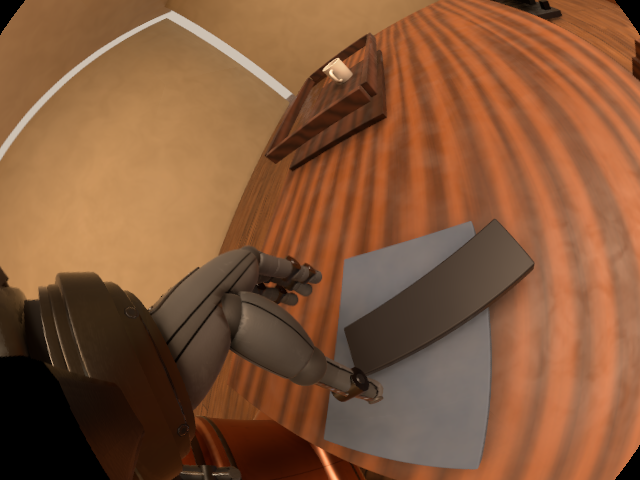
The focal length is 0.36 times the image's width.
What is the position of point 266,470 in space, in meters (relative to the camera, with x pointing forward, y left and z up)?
(0.262, 0.099, -0.428)

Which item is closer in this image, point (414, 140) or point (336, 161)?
point (414, 140)

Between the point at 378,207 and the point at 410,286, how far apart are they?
0.15m

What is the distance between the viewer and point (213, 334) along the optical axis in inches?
2.36

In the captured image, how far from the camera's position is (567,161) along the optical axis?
0.422 feet

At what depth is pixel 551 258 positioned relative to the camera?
12.6 centimetres

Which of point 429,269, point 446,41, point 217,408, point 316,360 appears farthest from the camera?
point 217,408

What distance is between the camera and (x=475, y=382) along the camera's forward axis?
0.398 feet

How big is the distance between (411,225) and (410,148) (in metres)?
0.14

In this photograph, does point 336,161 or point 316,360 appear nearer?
point 316,360

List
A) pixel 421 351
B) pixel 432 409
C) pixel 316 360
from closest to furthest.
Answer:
pixel 316 360
pixel 432 409
pixel 421 351

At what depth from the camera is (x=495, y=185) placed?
0.638 feet

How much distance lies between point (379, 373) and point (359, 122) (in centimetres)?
45.4

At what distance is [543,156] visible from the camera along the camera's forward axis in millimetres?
154

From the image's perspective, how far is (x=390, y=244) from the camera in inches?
10.71

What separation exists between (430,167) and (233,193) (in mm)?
2714

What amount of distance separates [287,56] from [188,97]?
61.67 inches

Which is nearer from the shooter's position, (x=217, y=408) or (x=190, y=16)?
(x=217, y=408)

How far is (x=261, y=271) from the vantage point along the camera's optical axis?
12.6cm

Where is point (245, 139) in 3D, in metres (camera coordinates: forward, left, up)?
(2.905, 1.051, 1.418)

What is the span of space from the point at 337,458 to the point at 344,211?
1.773ft

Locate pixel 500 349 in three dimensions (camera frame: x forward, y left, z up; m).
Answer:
(0.133, -0.150, -0.091)

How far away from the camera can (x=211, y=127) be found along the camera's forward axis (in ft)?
8.33
